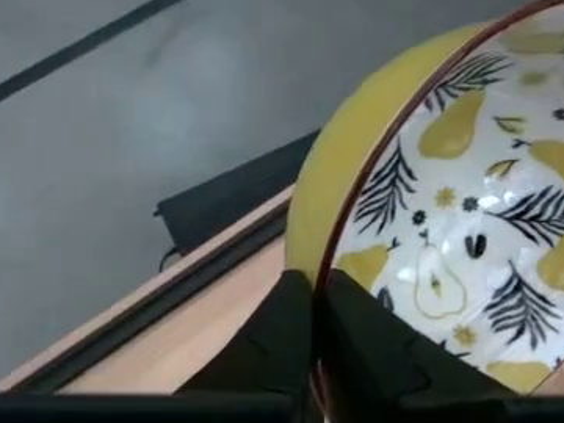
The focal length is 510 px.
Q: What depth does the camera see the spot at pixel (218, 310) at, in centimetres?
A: Around 44.2 centimetres.
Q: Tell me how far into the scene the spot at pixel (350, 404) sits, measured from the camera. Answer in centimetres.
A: Roughly 7.6 centimetres.
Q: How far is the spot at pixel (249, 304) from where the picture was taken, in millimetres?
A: Looks like 443 millimetres.
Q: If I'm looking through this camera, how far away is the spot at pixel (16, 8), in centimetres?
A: 179.4 centimetres, roughly.
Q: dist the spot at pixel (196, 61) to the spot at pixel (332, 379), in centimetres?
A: Approximately 169.3 centimetres.
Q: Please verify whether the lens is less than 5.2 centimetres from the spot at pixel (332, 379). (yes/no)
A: no
